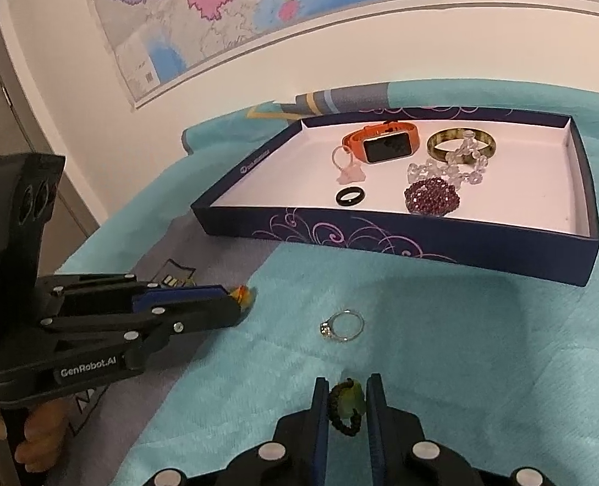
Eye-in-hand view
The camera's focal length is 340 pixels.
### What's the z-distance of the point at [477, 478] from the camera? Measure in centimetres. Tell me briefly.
The depth is 5.5 centimeters.

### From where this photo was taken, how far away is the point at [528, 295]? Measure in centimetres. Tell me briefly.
Roughly 13.7 centimeters.

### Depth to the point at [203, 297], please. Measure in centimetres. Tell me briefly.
Around 19.4 centimeters.

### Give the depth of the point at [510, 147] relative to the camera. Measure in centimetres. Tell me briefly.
24.9 centimeters.

